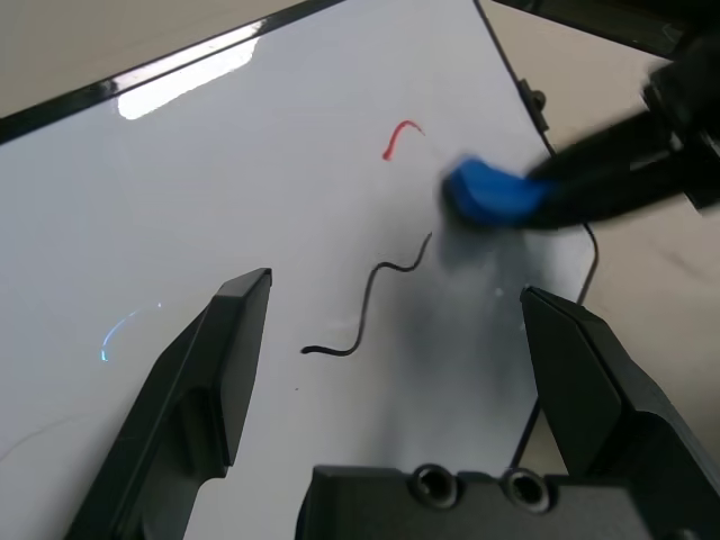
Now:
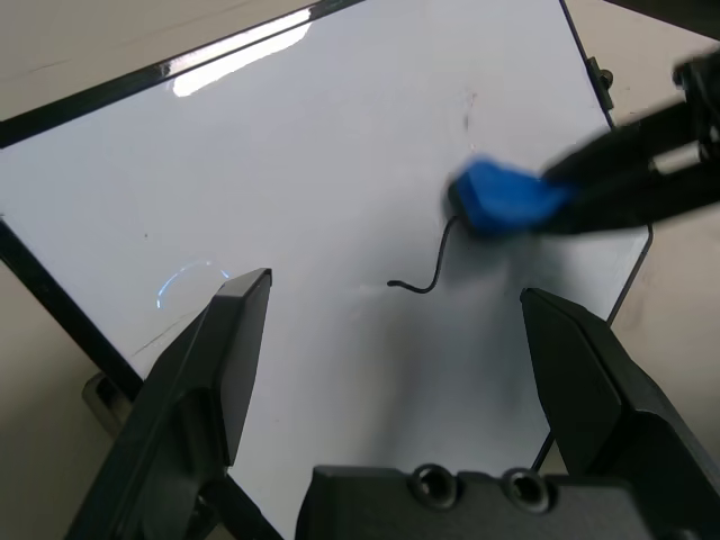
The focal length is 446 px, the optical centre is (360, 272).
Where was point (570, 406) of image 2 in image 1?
on the gripper
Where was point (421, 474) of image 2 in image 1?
on the gripper
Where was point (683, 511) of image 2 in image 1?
on the gripper
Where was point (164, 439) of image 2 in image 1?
on the gripper
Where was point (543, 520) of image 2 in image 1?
on the gripper
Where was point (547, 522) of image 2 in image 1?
on the gripper
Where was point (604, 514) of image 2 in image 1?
on the gripper
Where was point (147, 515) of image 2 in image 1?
on the gripper
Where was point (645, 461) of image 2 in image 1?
on the gripper
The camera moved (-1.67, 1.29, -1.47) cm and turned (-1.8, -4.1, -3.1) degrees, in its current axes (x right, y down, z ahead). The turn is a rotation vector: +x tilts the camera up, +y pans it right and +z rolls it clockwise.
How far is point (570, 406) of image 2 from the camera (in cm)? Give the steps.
In image 1: it moves with the camera, so can't triangulate
Estimated depth ~ 9.6 cm
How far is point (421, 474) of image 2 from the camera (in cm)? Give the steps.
In image 1: it moves with the camera, so can't triangulate
Estimated depth ~ 6.0 cm
